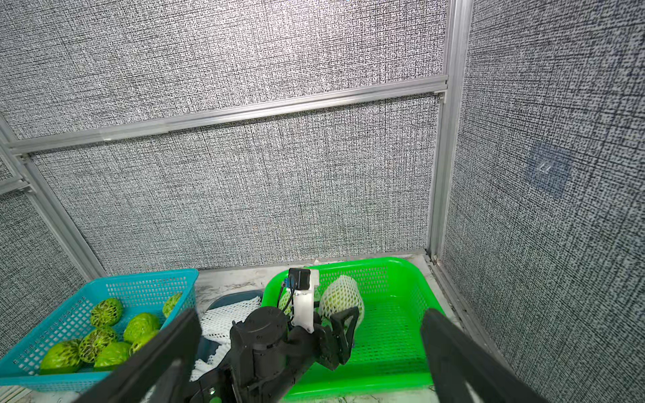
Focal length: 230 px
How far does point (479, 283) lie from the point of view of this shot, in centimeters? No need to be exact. Roughly 55 centimeters.
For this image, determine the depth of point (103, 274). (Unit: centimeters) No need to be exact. About 83 centimeters.
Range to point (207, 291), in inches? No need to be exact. About 28 inches.
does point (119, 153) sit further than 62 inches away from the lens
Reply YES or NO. NO
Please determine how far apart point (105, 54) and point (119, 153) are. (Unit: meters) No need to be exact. Close to 0.24 meters.
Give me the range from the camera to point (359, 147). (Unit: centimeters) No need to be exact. Around 59 centimeters.
